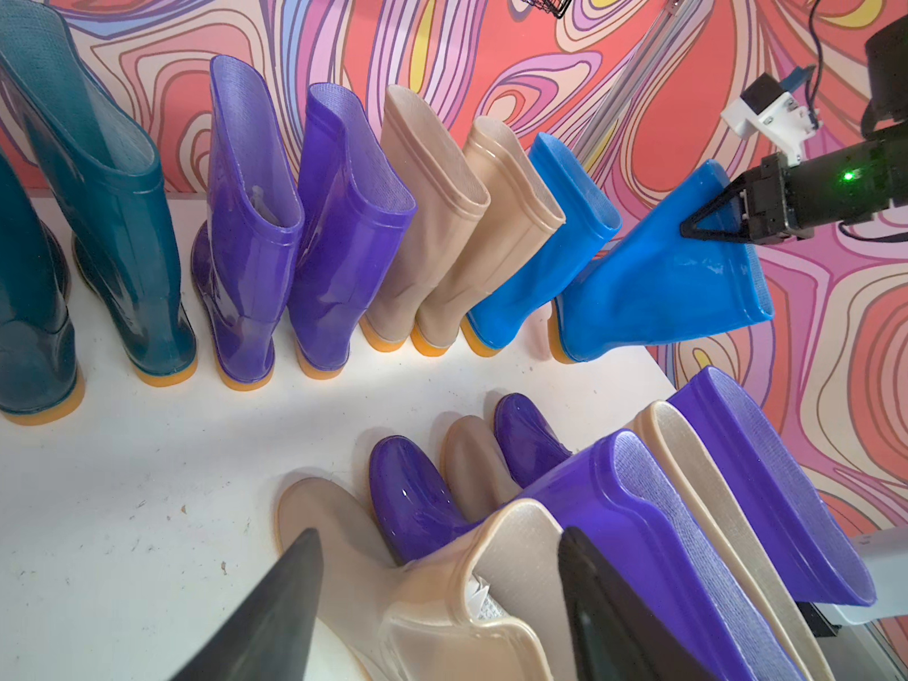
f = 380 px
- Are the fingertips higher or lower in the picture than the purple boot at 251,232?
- The fingertips are lower in the picture.
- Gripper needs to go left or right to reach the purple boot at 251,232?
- I'd say left.
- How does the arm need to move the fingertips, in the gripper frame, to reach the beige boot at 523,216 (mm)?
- Move 85mm right, 14mm up and 330mm forward.
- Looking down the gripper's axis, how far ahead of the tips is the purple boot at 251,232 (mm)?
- 181mm more.
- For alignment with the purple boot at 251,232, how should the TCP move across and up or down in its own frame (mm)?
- The gripper should go 120mm left and 33mm up.
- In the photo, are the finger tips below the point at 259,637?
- No.
